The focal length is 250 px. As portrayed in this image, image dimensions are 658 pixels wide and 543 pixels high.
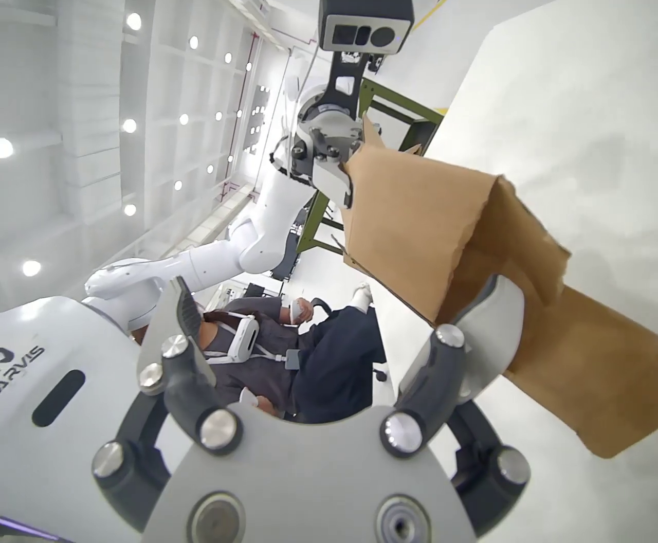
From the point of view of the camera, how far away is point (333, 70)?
23.2 centimetres

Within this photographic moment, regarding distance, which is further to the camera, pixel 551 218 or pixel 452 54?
pixel 452 54

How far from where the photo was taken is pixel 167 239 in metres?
5.354

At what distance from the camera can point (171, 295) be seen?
0.330 ft

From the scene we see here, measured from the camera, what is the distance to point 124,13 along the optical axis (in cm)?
310.1

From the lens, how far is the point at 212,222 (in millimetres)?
6032

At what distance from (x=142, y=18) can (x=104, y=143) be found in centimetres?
196.6

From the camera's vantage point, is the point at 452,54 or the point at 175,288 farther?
the point at 452,54

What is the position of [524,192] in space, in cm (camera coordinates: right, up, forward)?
(23.9, 7.9, 27.2)

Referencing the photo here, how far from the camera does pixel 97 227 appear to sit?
3886 mm

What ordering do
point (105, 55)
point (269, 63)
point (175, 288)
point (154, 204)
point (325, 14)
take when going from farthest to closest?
point (269, 63) → point (154, 204) → point (105, 55) → point (325, 14) → point (175, 288)

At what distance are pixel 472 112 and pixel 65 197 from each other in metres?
4.907

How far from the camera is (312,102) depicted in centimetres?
26.6

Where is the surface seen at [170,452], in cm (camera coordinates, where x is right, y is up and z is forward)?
(-20.1, -26.0, 31.3)

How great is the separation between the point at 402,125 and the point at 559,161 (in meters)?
0.965

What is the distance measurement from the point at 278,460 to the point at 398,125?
1244mm

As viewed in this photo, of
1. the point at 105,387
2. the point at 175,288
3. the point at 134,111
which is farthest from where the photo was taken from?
the point at 134,111

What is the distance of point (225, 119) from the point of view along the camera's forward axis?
5.919 metres

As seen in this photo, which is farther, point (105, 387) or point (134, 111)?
point (134, 111)

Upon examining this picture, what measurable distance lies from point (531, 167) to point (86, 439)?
2.011ft

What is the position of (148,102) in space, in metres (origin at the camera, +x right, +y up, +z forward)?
(-2.888, 2.661, 3.958)

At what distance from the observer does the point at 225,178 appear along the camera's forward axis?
21.383ft

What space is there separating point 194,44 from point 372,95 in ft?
18.269
